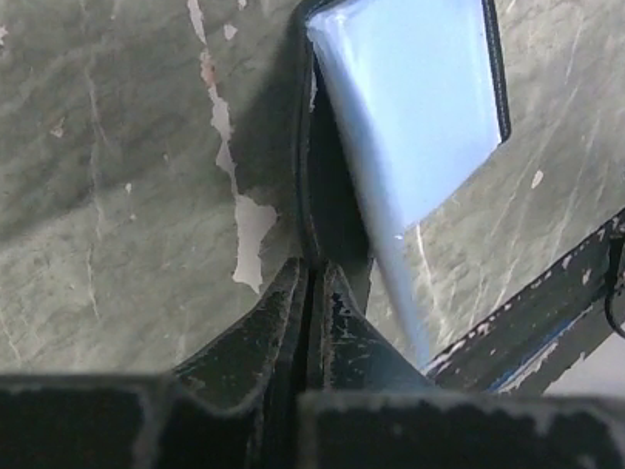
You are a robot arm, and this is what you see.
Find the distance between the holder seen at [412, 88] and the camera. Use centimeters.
20.9
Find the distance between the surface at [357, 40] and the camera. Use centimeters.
18.6
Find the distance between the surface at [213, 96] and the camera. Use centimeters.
17.5
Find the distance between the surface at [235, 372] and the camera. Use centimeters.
8.2
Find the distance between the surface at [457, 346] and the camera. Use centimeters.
32.9
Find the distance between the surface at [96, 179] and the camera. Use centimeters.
16.4
